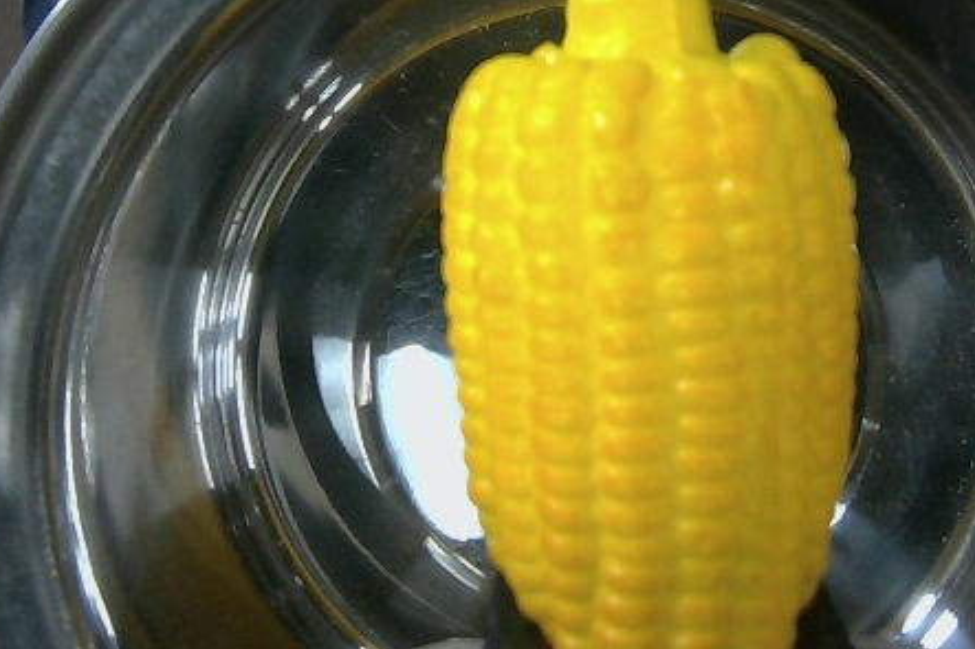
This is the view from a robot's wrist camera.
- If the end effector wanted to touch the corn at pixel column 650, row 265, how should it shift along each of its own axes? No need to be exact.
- 0 centimeters to the left / 6 centimeters up / 3 centimeters back
